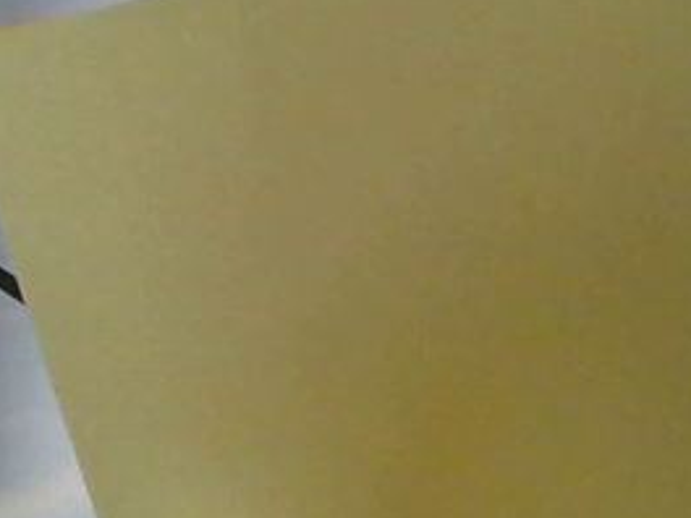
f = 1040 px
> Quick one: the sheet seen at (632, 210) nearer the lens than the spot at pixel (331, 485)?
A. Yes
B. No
A
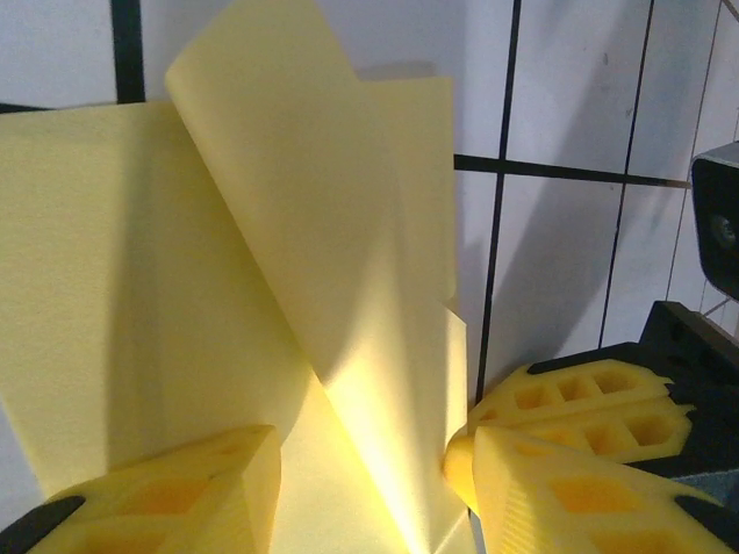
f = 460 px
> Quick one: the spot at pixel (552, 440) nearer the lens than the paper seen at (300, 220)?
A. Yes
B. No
B
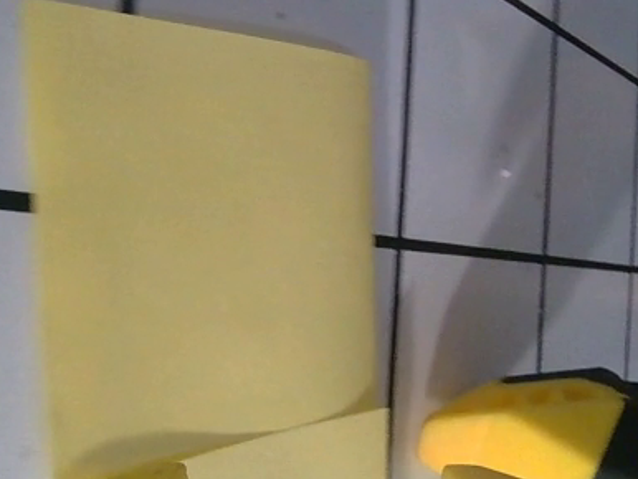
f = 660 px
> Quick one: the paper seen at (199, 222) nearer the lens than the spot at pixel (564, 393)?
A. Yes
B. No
A
